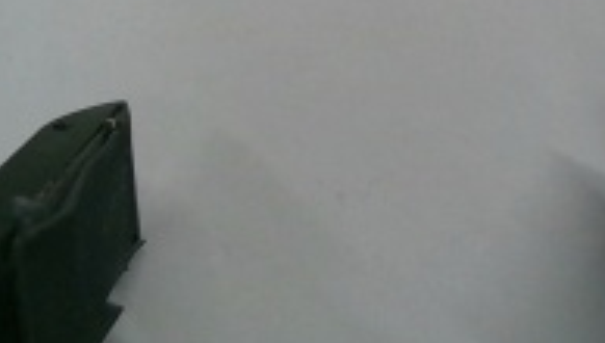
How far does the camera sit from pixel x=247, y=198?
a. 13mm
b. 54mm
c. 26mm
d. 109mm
d
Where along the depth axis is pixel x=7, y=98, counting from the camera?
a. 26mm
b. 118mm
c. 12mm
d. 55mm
b
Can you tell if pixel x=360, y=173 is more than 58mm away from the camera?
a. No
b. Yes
b
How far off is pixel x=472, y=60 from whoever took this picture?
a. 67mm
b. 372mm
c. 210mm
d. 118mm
d
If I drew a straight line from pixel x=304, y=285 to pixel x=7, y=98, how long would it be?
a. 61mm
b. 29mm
a
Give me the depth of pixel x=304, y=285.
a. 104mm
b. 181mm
a
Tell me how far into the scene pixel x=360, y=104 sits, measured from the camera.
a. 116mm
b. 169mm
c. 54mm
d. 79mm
a
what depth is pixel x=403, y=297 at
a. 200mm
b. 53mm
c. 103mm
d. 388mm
c
